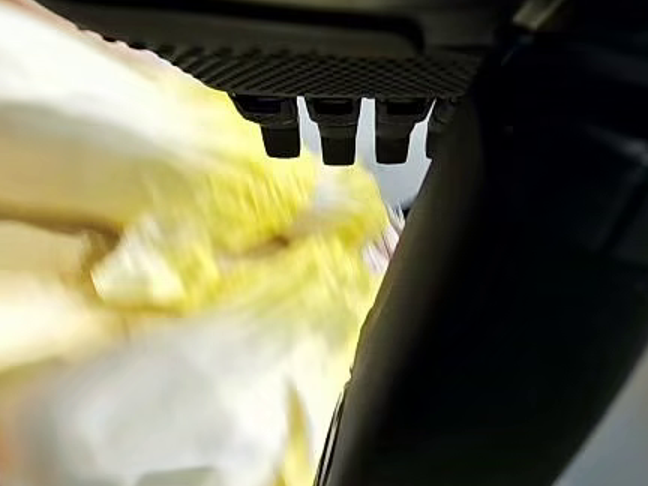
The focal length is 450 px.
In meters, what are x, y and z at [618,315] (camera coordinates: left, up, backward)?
(-0.035, -0.009, -0.051)

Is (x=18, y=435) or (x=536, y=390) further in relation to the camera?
(x=18, y=435)

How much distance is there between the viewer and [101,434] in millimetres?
125

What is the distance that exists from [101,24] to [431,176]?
4.9 centimetres

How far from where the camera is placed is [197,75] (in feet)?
0.257

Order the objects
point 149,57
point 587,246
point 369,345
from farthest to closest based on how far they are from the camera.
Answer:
point 149,57 > point 369,345 > point 587,246

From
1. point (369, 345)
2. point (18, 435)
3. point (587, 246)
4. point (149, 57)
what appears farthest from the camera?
point (149, 57)

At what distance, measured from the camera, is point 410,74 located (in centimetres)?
6.7

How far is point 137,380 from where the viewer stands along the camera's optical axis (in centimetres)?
13.8

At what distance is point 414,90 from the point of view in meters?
0.073

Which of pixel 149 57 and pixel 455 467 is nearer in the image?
pixel 455 467

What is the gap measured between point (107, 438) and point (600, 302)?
123 millimetres

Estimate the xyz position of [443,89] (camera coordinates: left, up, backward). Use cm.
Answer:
(-1.9, 2.5, -7.0)

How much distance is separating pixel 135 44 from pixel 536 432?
0.079 m

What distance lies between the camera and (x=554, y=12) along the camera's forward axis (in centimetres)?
4.7

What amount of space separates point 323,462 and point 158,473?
67 millimetres

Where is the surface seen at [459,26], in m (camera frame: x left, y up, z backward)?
(-0.017, 0.027, -0.054)

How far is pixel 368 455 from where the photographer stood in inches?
2.69

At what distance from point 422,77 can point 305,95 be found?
0.023 m

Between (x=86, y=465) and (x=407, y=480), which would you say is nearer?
(x=407, y=480)

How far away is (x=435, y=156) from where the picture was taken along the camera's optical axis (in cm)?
5.8

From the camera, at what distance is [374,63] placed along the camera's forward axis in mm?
65
